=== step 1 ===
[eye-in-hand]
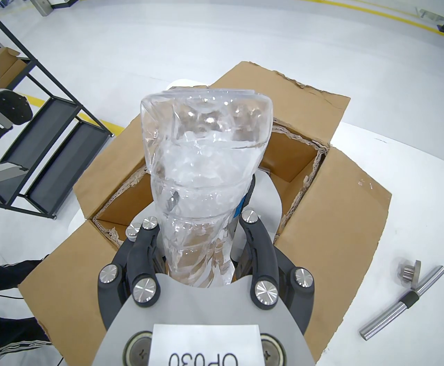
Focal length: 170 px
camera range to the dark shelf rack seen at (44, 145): 0.951 meters
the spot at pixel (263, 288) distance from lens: 0.060 meters
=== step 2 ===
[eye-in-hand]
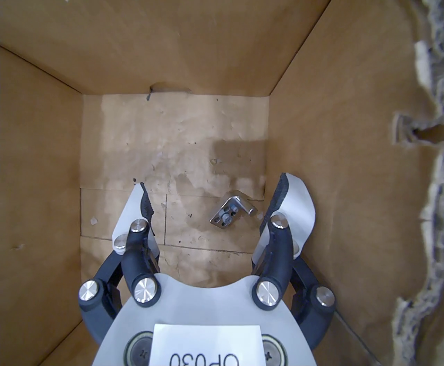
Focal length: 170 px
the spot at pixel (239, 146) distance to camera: 0.185 meters
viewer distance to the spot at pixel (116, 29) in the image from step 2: 0.103 meters
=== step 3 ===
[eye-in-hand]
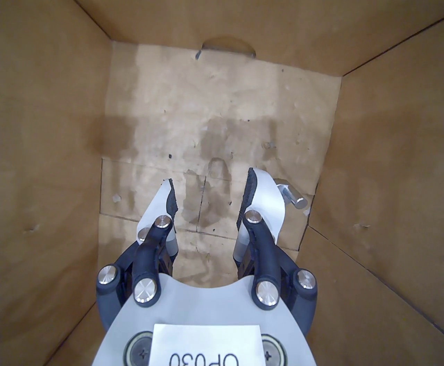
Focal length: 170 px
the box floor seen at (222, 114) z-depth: 0.158 meters
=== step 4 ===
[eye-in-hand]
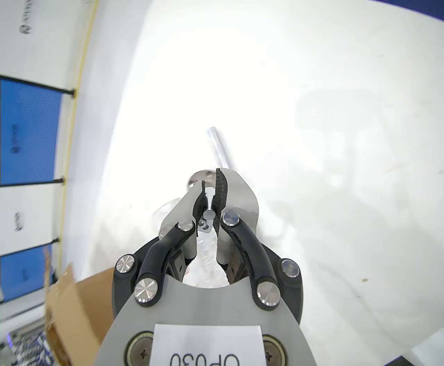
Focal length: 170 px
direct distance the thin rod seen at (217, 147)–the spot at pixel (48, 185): 3.458 meters
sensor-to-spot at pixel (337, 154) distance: 0.159 meters
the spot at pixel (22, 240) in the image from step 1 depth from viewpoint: 1.179 meters
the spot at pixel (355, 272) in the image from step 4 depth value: 0.157 meters
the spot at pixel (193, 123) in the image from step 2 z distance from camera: 0.188 meters
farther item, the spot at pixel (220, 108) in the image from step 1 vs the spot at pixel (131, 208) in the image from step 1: the spot at pixel (131, 208) in the image from step 1
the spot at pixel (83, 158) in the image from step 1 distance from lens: 1.235 meters
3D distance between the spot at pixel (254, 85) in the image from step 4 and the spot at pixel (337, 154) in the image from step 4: 0.126 meters
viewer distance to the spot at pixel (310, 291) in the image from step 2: 0.070 meters
